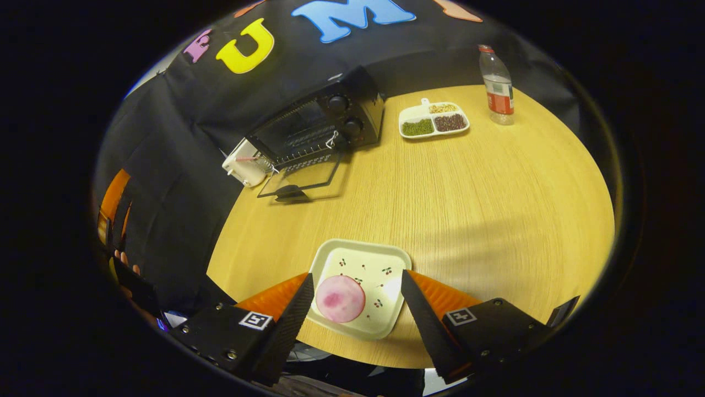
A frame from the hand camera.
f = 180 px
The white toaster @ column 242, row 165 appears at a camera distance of 49 centimetres.
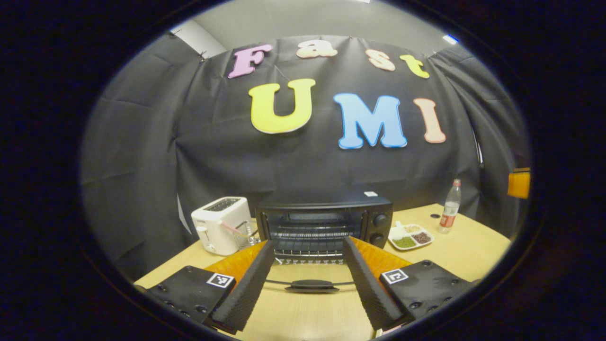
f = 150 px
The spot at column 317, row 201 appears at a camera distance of 39 centimetres.
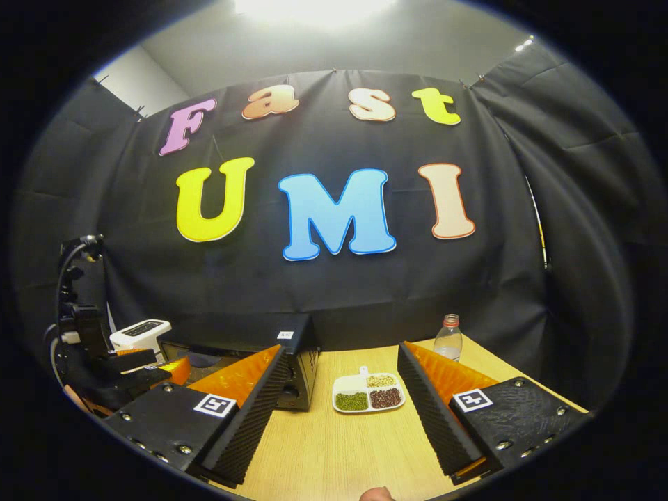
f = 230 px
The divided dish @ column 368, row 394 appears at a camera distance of 40 centimetres.
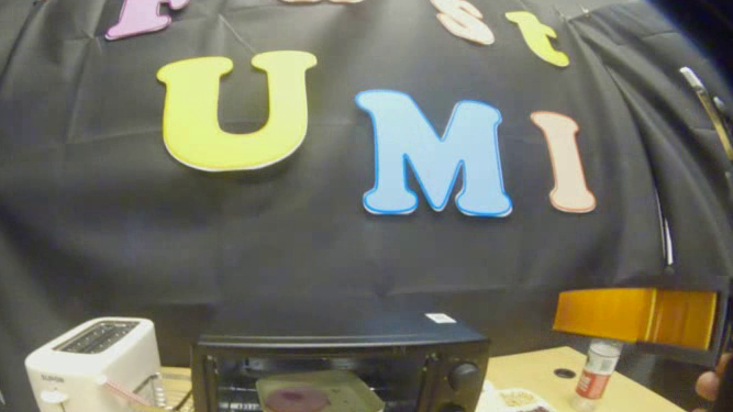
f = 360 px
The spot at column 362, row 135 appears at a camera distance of 76 centimetres.
